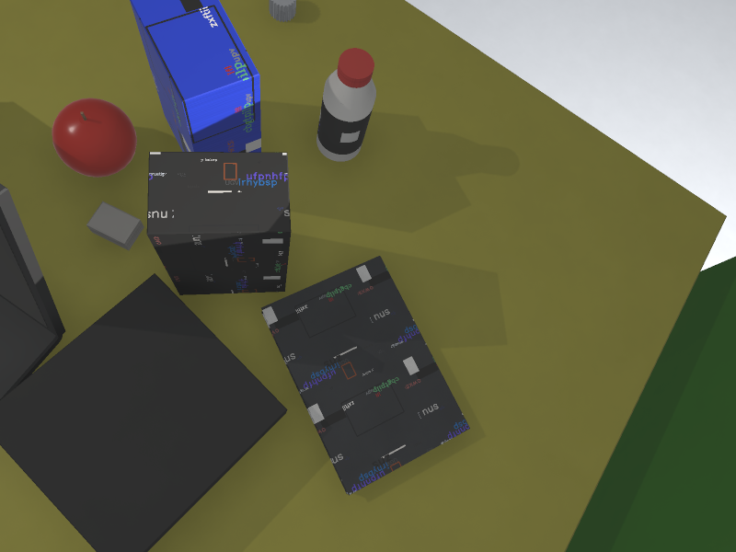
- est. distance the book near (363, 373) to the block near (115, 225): 10 inches.
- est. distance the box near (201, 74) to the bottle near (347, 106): 5 inches.
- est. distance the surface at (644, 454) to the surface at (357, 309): 14 inches.
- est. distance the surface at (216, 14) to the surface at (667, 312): 20 inches.
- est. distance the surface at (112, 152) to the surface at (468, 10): 63 inches.
